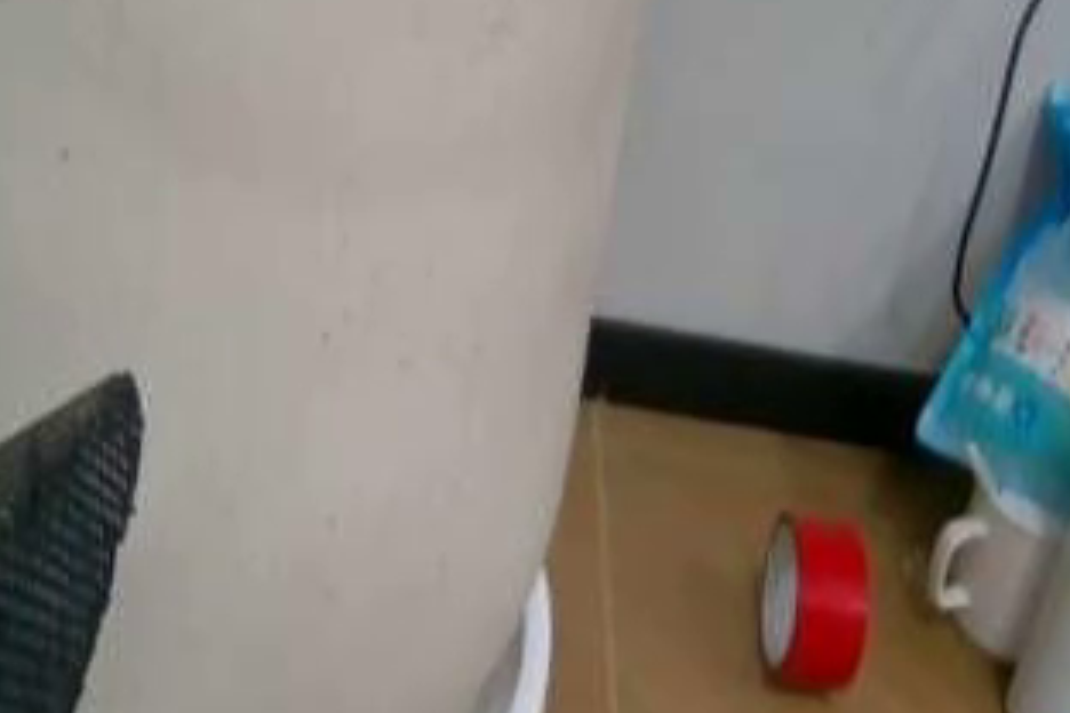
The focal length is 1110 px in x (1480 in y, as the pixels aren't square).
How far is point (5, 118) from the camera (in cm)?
31.5
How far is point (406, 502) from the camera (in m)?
0.419
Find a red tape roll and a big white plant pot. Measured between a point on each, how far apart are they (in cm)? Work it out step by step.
Red tape roll: pixel (807, 598), depth ≈ 75.4 cm
Big white plant pot: pixel (169, 183), depth ≈ 32.8 cm
Gap in the image plane ≈ 34.3 cm
Depth gap = 75.4 - 32.8 = 42.6 cm
Total distance = √(gap in the image plane² + depth gap²) = √(34.3² + 42.6²) = 54.7 cm
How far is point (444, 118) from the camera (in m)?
0.355
